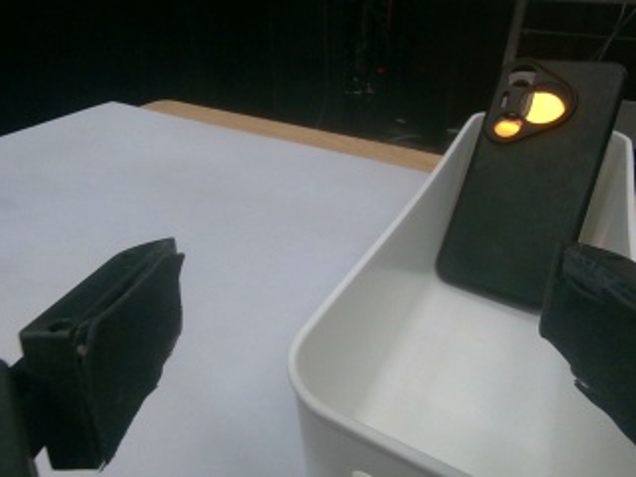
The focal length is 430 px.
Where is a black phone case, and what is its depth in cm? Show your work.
Pixel: (529, 173)
Edges: (491, 296), (570, 63)
Apparent span = sqrt((570 - 491)**2 + (296 - 63)**2) = 246 px
True span ~ 16.3 cm
Depth = focal length * true span / apparent span = 430 * 16.3 / 246 = 28.5 cm
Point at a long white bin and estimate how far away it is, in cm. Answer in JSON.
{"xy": [344, 342], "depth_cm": 17.2}
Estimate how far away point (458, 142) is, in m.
0.268
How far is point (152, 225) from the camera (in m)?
0.368
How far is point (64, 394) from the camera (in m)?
0.063
